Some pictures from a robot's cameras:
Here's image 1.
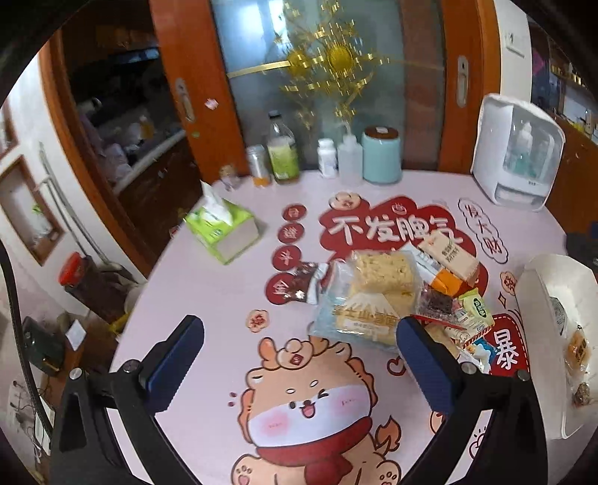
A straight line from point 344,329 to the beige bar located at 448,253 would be 24cm long.
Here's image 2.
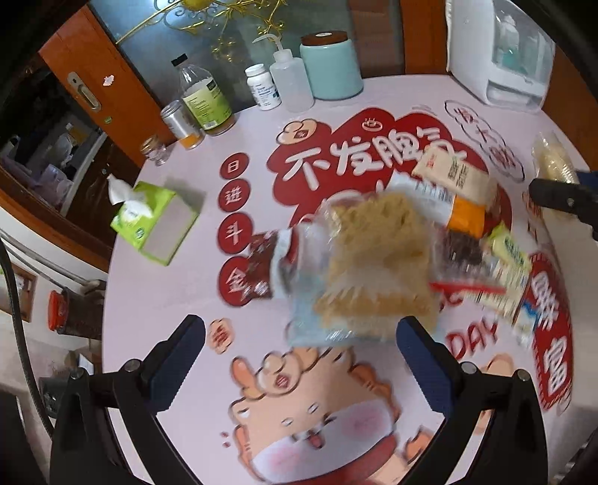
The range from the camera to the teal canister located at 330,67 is 31cm.
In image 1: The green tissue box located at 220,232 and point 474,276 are 46cm apart.
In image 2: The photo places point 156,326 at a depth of 27cm.
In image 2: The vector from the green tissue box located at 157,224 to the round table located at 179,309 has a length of 12cm.
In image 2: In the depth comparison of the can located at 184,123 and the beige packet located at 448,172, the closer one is the beige packet.
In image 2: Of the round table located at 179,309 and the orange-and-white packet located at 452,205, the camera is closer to the orange-and-white packet.
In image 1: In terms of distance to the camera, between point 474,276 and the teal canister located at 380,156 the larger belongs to the teal canister located at 380,156.
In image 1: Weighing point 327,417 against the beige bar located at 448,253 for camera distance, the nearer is point 327,417.
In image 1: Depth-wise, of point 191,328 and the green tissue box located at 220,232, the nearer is point 191,328.
